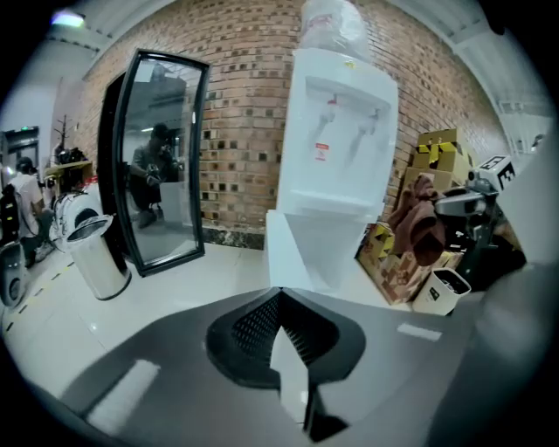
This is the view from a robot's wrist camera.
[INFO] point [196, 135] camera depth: 47.5 centimeters
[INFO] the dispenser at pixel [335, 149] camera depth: 30.0 centimeters
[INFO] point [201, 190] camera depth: 74.1 centimeters
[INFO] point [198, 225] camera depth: 63.6 centimeters
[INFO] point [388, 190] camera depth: 68.8 centimeters
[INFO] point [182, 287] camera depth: 49.1 centimeters
